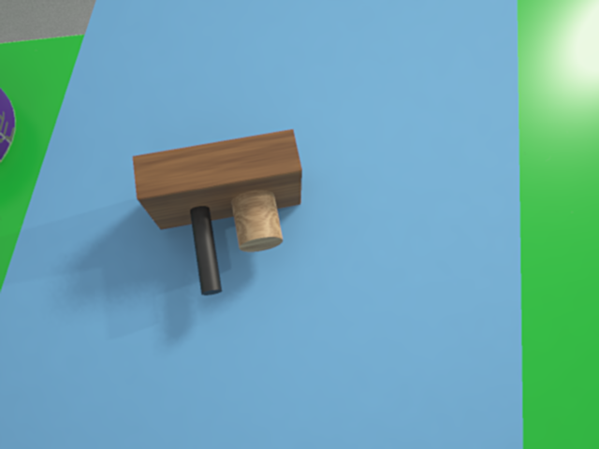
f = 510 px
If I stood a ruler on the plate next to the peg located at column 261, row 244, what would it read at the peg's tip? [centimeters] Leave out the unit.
2.7
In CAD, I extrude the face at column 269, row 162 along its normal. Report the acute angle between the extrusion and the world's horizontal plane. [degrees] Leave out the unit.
90
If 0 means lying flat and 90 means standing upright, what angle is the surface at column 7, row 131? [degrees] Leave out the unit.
90
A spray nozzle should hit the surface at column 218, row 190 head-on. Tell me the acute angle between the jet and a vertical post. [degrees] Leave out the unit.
89
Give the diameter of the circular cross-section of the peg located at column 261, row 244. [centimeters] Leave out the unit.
2.4
